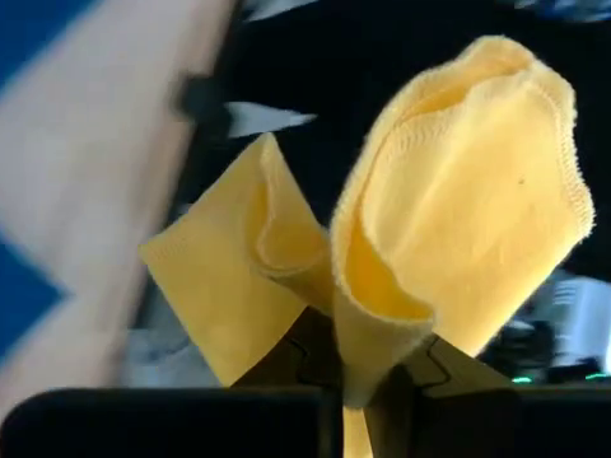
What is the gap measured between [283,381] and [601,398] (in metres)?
0.038

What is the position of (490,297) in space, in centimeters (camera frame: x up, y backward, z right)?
(-1.7, -10.2, 4.7)

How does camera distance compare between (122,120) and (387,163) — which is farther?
(122,120)

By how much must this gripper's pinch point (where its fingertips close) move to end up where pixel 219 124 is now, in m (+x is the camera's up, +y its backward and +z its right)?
(0.091, -0.170, -0.070)

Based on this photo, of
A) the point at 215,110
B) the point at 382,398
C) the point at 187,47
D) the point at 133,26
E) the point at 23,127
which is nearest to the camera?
the point at 382,398

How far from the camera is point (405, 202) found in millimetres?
89

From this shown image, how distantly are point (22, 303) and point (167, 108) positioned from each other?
0.127 m

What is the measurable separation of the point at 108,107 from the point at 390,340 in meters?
0.195

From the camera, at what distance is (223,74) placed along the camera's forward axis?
0.274m

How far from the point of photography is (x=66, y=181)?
0.648 ft

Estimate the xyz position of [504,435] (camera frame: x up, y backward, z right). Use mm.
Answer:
(-19, -36, 18)

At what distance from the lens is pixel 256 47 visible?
0.299 m

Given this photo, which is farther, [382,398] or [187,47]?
[187,47]

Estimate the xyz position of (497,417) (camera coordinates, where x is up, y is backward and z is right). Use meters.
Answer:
(-0.017, -0.037, 0.018)

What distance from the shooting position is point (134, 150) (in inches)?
8.93

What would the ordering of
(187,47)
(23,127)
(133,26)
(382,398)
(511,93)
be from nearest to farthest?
(382,398)
(511,93)
(23,127)
(133,26)
(187,47)

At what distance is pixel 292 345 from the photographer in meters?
0.071

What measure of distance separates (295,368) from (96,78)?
0.194m

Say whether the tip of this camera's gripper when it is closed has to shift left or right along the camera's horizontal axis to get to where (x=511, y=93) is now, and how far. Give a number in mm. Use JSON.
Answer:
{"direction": "right", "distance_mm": 35}

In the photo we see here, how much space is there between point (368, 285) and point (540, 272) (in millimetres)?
56

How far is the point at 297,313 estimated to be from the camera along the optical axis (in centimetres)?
9.5

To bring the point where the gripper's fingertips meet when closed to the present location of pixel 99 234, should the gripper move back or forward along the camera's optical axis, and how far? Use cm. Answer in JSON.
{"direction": "forward", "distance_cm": 11.0}

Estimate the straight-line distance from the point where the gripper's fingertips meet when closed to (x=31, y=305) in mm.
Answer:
154

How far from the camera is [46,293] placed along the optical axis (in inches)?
7.42

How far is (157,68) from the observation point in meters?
0.228

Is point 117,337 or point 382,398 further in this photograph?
point 117,337

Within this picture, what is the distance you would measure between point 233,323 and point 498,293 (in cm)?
6.7
